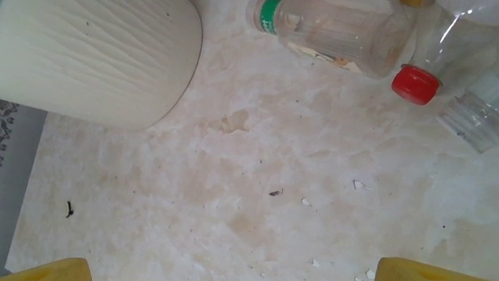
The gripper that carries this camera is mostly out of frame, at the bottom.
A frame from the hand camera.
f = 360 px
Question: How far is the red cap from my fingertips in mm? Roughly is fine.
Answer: 221mm, roughly.

